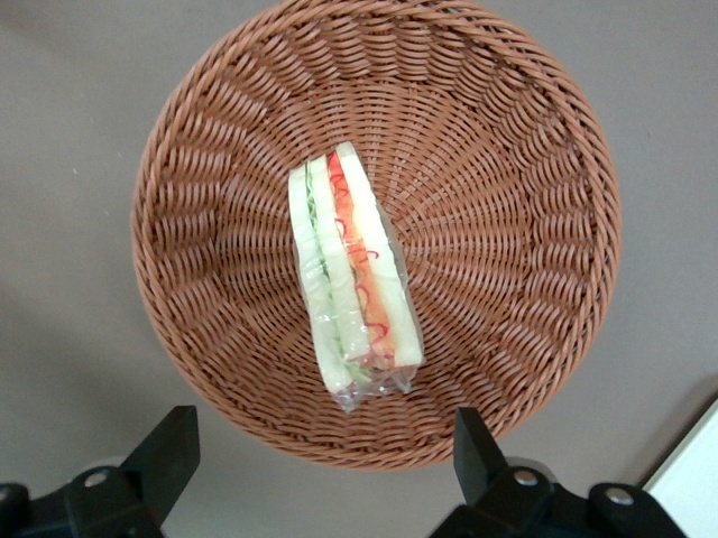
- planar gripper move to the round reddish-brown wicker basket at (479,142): Right by 9 cm and up by 12 cm.
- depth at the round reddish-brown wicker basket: 28 cm.
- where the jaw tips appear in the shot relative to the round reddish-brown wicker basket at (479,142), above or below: Below.
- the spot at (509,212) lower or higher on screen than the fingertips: Higher.
